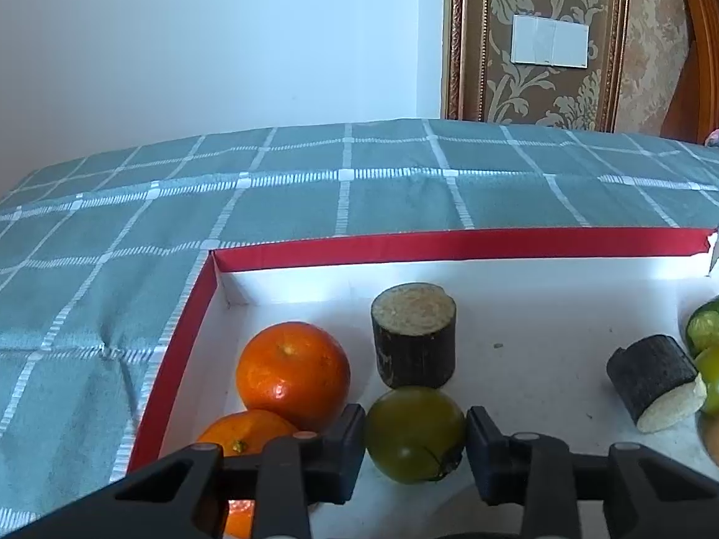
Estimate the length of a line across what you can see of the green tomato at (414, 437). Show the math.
Real span ~ 3.0 cm
Endpoints: (414, 387), (414, 482)
Span in pixels = 482 - 387 = 95 px
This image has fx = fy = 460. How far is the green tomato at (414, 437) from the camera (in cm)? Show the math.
Depth = focal length * real span / span in pixels = 460 * 3.0 / 95 = 14.5 cm
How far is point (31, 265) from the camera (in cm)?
27.1
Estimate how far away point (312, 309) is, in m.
0.23
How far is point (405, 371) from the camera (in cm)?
18.3
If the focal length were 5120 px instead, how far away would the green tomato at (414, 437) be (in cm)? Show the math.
Depth = focal length * real span / span in pixels = 5120 * 3.0 / 95 = 161.7 cm
